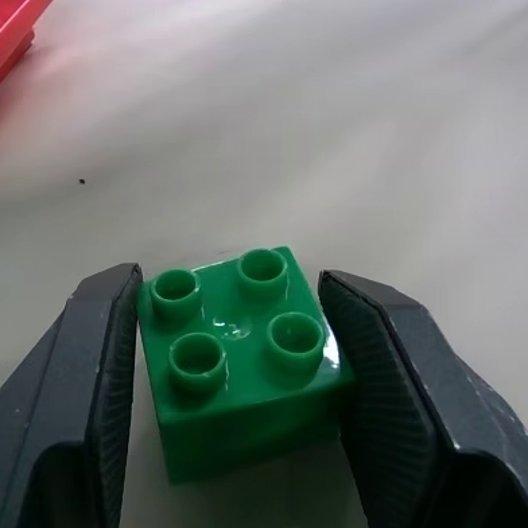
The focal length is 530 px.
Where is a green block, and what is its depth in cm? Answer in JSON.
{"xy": [237, 360], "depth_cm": 8.7}
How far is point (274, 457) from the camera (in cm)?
8.8
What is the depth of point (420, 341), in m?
0.072
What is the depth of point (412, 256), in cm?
12.2
